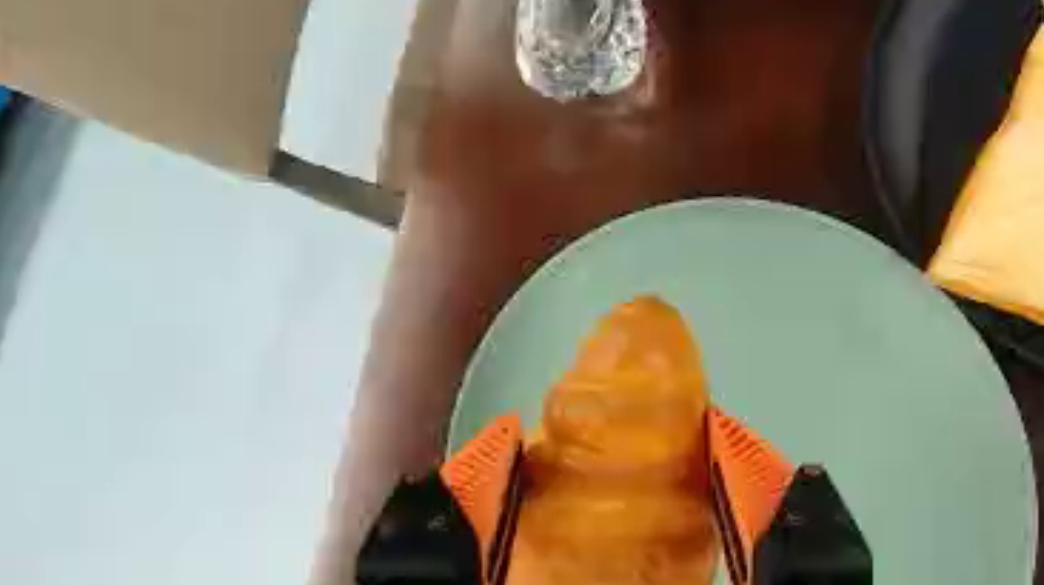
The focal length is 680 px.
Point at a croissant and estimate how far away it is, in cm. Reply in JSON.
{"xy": [609, 580], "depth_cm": 15.5}
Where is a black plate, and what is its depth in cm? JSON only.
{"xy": [965, 9], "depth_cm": 31.0}
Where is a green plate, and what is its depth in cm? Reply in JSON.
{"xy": [831, 343], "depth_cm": 29.9}
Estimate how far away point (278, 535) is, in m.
1.237
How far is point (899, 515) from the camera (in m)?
0.280
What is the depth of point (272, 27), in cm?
63.5
